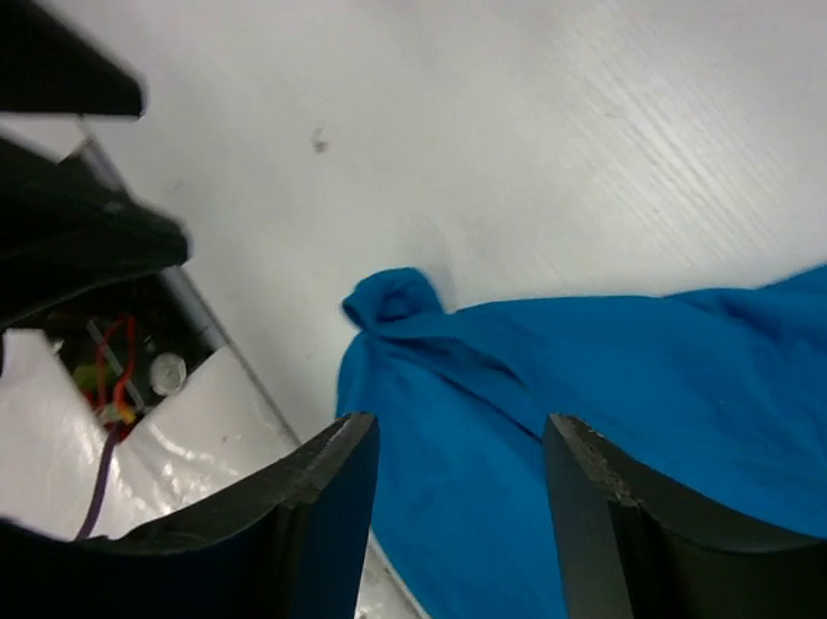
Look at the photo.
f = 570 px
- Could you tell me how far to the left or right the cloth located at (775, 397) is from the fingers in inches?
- Right 5.6 inches
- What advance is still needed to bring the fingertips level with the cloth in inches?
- Approximately 2.8 inches
